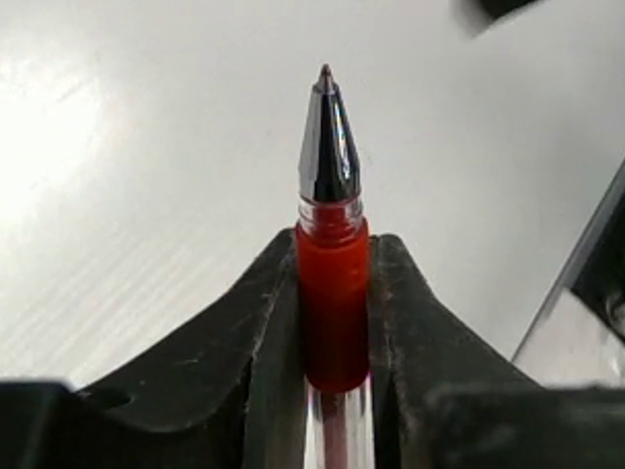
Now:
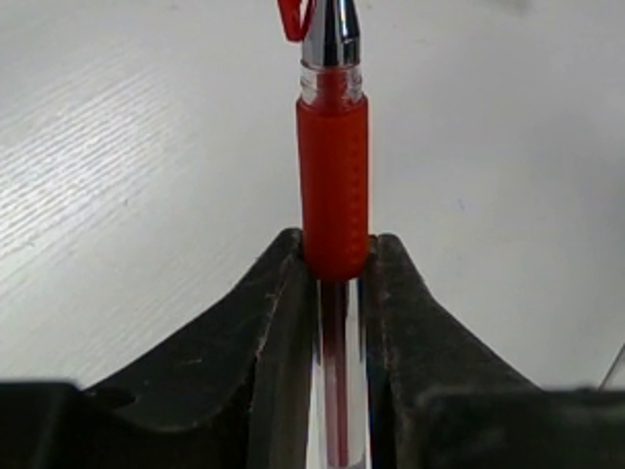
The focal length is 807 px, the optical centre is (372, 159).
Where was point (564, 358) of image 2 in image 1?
[485, 312]
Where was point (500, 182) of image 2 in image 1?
[414, 134]
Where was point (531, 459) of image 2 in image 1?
on the gripper
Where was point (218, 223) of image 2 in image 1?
[98, 189]
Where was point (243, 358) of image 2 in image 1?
on the gripper
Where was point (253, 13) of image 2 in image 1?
out of view
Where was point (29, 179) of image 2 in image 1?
out of view
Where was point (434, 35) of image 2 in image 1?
out of view
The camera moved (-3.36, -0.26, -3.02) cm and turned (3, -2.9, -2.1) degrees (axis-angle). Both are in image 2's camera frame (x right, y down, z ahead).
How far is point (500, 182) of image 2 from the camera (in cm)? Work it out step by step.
In image 1: (414, 134)
Lens distortion: small
With the camera's turn undone = (414, 134) rotated by (-3, 2.9, 2.1) degrees = (455, 179)
Disparity in x = 455 - 500 = -45 px
Pixels from centre = 455 - 372 = 83 px
Depth = (focal length * move right - pixels from centre * move ahead) / disparity = (807 * (-3.36) - 83 * (-3.02)) / (-45) = (-2711.52 - (-250.66)) / (-45) = -2460.86 / (-45) = 54.7 cm
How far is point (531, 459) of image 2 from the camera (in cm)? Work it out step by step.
In image 1: it moves with the camera, so can't triangulate
Depth ≈ 3.2 cm
